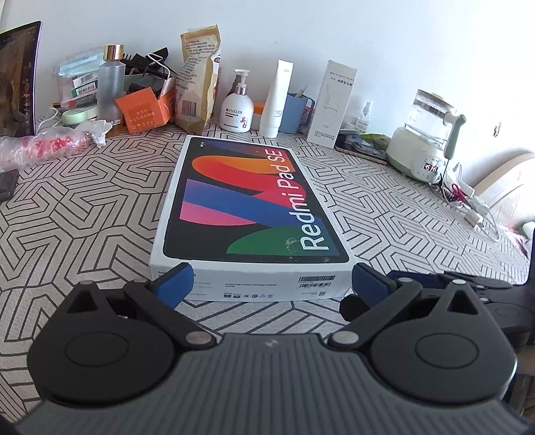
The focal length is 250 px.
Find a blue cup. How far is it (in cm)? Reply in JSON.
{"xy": [294, 107], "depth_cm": 58.9}
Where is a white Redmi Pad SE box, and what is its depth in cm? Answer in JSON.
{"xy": [244, 215], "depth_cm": 23.5}
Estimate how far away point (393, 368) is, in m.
0.042
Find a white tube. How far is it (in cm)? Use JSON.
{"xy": [272, 113], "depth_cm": 53.7}
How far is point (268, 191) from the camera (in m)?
0.283
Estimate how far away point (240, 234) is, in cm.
21.1
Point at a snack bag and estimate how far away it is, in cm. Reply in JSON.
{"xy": [196, 83], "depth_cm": 42.0}
